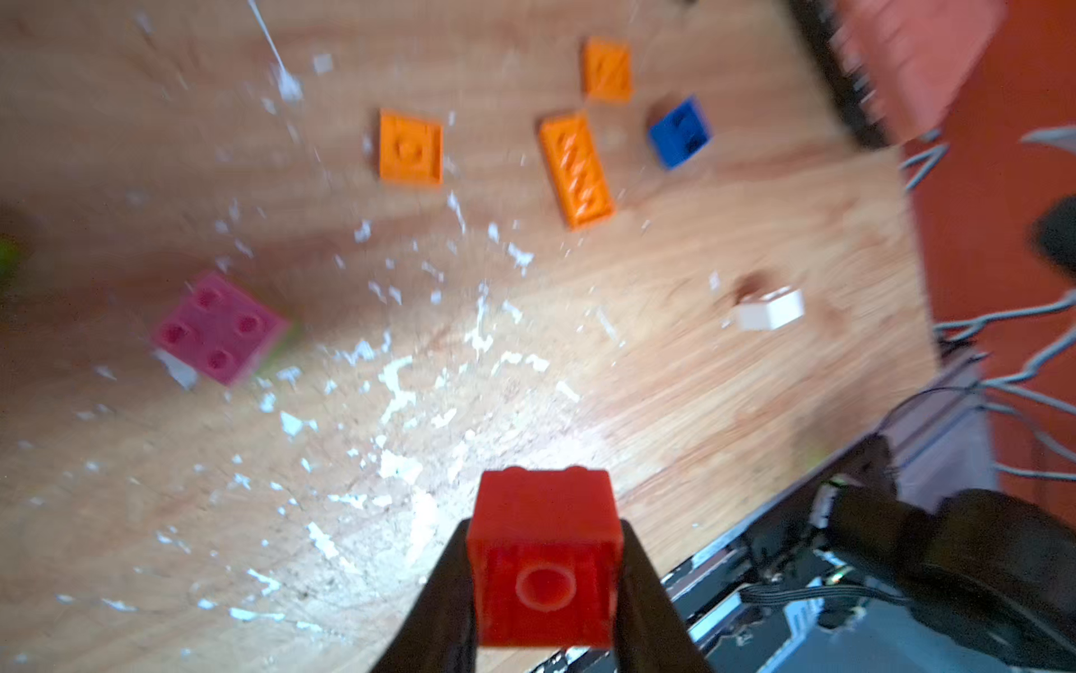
(1) Suppose the picture is mirrored top-to-bottom. Is the square orange brick seen at (x=412, y=138) then to the left or right of the blue brick seen at (x=678, y=134)?
Solution: Left
(2) Splitting the picture with one vertical line so the square orange brick seen at (x=412, y=138) and the blue brick seen at (x=678, y=134) land on different sides, which side gets the blue brick seen at (x=678, y=134): left or right?
Solution: Right
